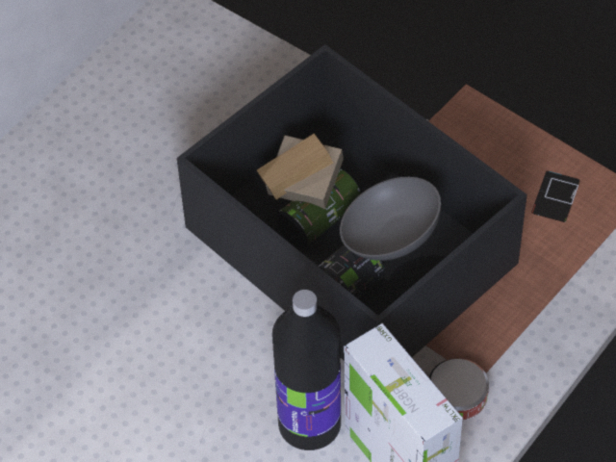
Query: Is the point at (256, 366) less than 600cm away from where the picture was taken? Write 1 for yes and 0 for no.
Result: 1
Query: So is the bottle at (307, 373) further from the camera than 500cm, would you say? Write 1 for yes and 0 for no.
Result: 0
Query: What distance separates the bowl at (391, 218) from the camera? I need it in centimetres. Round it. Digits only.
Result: 268
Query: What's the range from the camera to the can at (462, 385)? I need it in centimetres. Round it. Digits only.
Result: 257
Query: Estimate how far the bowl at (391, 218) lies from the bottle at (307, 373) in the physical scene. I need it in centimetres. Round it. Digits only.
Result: 38
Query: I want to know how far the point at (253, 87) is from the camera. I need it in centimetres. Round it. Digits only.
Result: 293
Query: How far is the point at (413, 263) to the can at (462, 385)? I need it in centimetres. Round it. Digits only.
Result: 24
